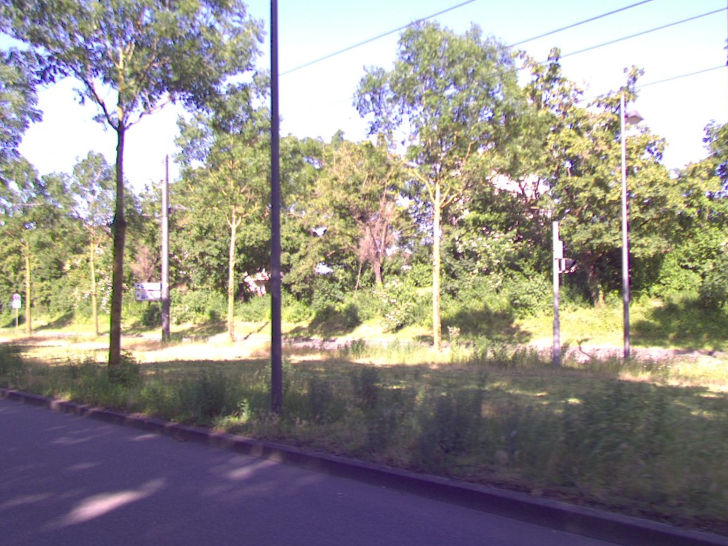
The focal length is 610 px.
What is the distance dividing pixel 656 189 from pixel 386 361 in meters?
11.9

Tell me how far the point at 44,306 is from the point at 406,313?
152ft

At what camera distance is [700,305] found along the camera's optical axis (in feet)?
74.4

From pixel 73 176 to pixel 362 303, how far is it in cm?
1575

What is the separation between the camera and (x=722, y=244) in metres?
23.7

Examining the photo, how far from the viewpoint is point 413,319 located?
3043cm

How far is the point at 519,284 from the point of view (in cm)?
2750

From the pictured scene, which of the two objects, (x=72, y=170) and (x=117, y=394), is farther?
(x=72, y=170)

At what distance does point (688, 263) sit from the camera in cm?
2457

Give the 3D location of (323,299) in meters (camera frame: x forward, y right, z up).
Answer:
(36.79, -2.37, -1.57)

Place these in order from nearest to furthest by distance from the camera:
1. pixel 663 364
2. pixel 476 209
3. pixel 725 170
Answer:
pixel 663 364 < pixel 725 170 < pixel 476 209

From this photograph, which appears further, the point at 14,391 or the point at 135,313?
the point at 135,313

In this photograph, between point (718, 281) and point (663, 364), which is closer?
point (663, 364)

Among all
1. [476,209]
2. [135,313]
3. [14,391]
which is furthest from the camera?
[135,313]

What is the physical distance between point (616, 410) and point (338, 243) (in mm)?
30514

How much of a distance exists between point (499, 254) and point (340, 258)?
514 inches

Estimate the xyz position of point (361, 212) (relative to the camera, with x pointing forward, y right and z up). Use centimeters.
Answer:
(4074, -11, 388)

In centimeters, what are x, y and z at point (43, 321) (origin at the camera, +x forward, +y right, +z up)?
(6185, -3174, -468)

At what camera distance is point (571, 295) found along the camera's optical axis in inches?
1050

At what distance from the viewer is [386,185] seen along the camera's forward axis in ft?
111

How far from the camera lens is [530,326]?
87.3 ft

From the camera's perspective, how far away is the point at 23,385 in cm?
1120

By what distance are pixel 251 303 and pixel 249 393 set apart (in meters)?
33.3
